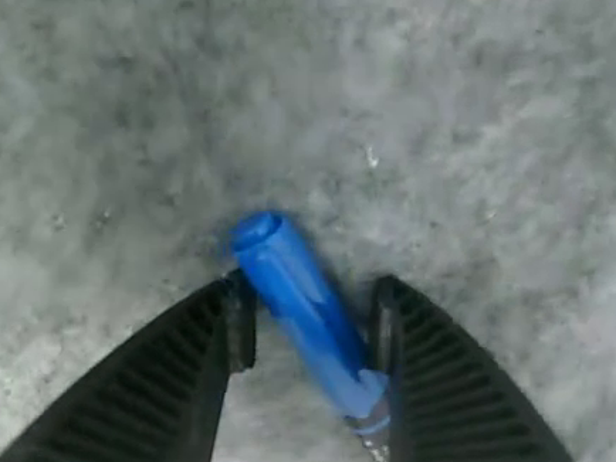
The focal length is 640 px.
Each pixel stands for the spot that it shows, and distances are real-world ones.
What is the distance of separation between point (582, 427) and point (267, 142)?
0.291 feet

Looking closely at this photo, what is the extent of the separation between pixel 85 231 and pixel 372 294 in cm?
5.5

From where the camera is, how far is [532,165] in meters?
0.11

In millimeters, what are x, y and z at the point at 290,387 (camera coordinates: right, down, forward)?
(-4, 32, 134)

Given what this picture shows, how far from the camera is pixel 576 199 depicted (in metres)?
0.12

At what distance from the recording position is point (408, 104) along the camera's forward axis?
0.11m

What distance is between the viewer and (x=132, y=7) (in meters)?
0.10

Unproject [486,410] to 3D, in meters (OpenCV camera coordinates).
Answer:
(0.026, 0.026, 0.095)

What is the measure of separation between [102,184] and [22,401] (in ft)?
0.17

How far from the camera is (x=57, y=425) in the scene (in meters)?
0.09

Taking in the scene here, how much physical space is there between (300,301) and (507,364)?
0.04 meters

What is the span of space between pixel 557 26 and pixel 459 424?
6.4cm

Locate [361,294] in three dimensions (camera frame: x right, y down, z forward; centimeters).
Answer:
(1.0, 1.2, 12.4)

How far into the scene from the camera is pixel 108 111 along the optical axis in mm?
107

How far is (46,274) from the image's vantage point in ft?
0.40

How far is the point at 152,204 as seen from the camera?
0.12 meters

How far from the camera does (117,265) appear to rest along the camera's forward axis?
12.0cm
